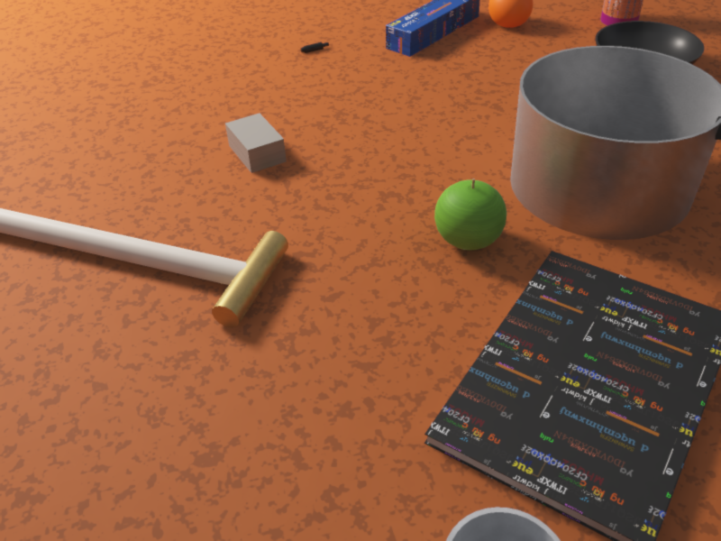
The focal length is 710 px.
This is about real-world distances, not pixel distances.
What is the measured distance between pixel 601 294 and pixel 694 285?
9.8cm

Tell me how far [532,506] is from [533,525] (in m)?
0.103

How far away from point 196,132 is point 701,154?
578 mm

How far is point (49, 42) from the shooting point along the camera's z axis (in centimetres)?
111.3

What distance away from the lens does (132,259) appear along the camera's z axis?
2.290 ft

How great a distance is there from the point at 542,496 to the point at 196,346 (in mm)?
314

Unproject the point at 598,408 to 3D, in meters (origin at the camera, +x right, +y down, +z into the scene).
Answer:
(0.184, 0.107, 0.550)

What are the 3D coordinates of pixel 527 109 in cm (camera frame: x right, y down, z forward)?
(16.4, -15.8, 70.1)

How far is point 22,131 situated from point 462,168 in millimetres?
564

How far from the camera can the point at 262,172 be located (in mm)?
827

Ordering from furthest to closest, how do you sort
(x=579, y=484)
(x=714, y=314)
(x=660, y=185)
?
1. (x=660, y=185)
2. (x=714, y=314)
3. (x=579, y=484)

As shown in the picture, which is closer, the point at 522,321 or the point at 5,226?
the point at 522,321

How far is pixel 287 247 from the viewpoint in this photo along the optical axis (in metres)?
0.711

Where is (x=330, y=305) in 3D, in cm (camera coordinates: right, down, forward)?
(-2.8, 3.2, 66.1)

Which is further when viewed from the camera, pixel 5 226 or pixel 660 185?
pixel 5 226

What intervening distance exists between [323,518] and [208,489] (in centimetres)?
8.9

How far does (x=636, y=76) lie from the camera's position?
31.26 inches

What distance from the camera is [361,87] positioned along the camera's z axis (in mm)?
974

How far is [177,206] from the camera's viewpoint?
2.567ft

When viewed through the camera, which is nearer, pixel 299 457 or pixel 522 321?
pixel 299 457

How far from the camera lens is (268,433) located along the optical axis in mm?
558

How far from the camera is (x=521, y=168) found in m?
0.746

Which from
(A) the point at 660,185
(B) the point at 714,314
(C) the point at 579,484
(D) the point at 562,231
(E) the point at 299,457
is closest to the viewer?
(C) the point at 579,484
